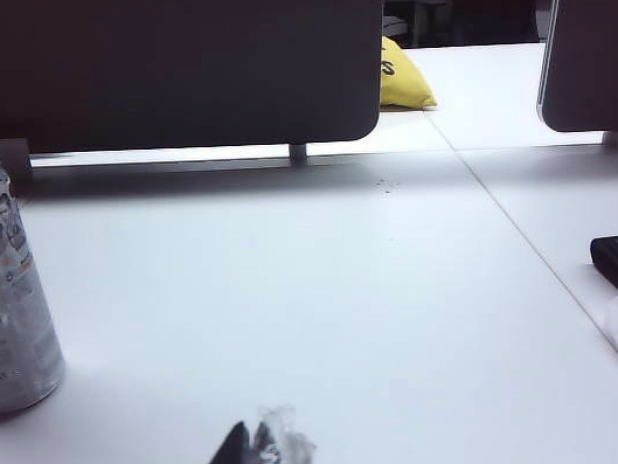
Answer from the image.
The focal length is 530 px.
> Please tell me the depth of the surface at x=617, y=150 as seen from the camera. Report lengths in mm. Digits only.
673
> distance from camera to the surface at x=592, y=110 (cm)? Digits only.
62.6
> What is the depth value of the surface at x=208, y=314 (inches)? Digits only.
15.9
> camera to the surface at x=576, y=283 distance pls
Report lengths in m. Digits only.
0.424
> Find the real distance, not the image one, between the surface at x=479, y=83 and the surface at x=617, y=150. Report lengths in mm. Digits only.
376
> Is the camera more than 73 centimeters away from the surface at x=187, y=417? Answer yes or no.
no
